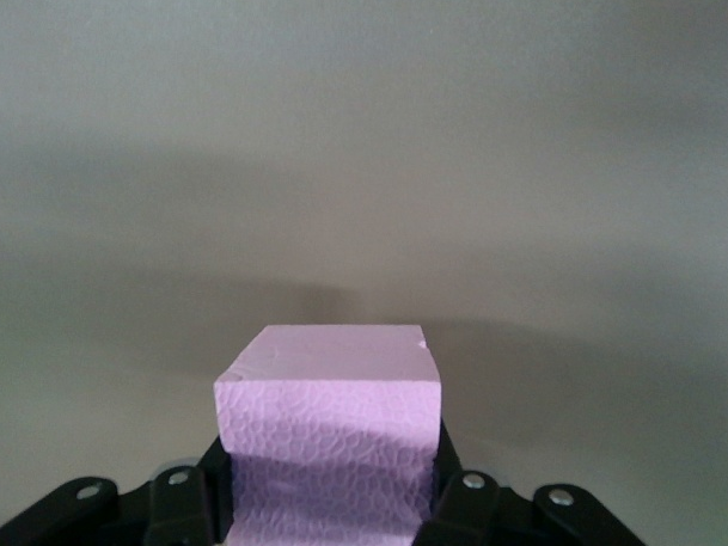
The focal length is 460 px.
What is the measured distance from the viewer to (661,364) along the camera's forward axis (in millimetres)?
257

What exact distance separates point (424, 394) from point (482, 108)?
0.150m

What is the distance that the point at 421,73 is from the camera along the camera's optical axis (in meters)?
0.213

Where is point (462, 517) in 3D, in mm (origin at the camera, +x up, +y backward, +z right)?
(-51, -95, 20)

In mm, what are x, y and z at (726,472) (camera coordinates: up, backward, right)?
(-122, -279, 222)

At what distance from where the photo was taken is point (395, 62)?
21.2cm

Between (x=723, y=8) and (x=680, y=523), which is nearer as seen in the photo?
(x=723, y=8)

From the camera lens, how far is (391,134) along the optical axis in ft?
0.730

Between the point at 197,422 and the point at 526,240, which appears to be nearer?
the point at 526,240

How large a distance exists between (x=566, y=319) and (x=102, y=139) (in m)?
0.259

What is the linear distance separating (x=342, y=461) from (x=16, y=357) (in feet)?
0.843

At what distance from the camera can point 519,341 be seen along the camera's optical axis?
0.255 metres

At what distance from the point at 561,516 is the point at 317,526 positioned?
0.207ft

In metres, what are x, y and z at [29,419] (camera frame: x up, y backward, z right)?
(-0.094, -0.294, -0.213)

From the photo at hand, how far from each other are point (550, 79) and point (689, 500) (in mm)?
272

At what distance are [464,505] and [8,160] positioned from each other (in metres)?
0.269

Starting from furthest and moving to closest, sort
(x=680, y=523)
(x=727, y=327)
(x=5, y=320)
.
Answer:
(x=680, y=523), (x=5, y=320), (x=727, y=327)

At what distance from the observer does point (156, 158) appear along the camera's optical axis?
23.4 centimetres

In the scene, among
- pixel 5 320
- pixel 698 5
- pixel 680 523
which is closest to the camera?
pixel 698 5

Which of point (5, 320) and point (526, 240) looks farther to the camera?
point (5, 320)

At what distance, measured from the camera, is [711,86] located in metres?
0.209

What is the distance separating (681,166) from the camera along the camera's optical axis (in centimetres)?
22.1

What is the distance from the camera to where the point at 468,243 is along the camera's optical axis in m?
0.238
